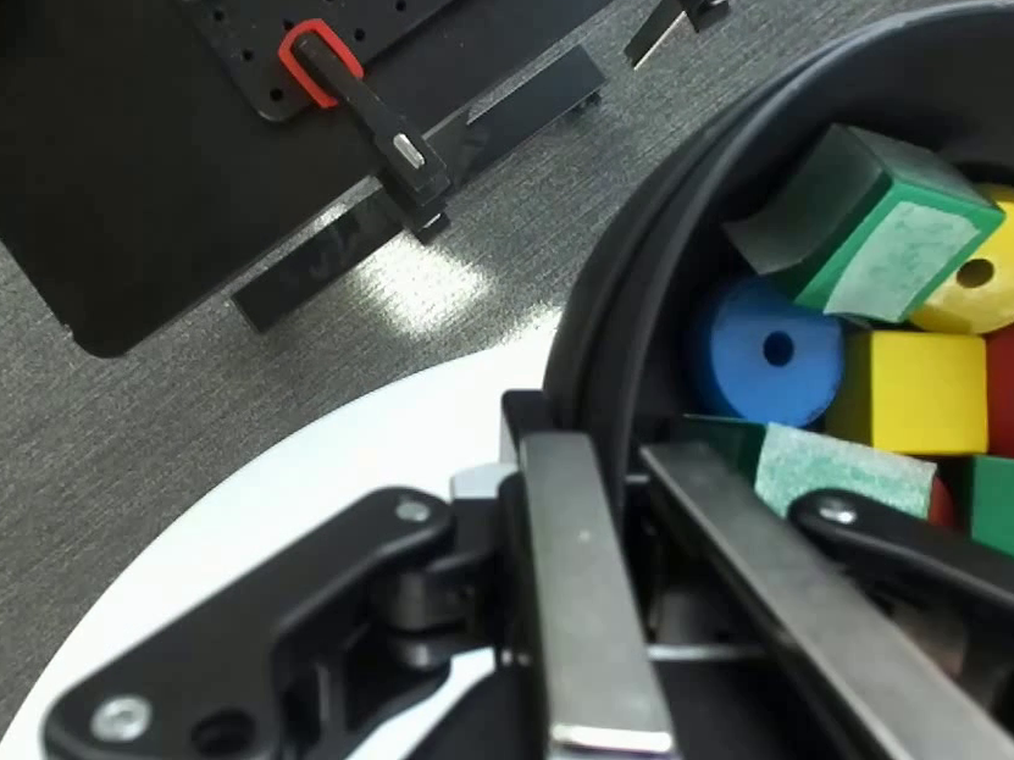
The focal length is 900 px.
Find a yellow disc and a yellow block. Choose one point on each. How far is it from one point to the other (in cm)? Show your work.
Yellow disc: pixel (1001, 282), depth ≈ 18.1 cm
Yellow block: pixel (909, 408), depth ≈ 17.7 cm
Gap across the image ≈ 3.3 cm
Depth gap = 18.1 - 17.7 = 0.4 cm
Straight-line distance = √(gap across the image² + depth gap²) = √(3.3² + 0.4²) = 3.3 cm
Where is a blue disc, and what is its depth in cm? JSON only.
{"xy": [763, 340], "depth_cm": 18.3}
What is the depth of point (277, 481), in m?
0.571
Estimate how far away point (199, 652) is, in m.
0.089
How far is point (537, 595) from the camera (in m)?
0.093
